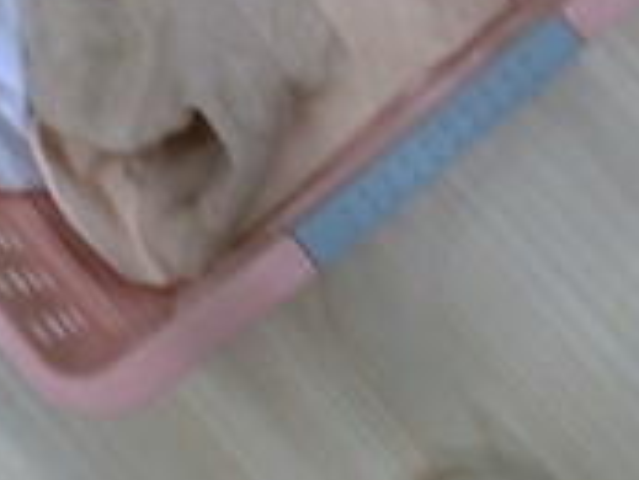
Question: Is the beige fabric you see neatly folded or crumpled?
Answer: crumpled

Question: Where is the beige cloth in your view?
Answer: in the pink basket

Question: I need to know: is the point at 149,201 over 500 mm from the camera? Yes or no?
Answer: No

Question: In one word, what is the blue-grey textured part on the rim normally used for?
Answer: gripping

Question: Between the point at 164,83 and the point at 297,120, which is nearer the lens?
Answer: The point at 164,83

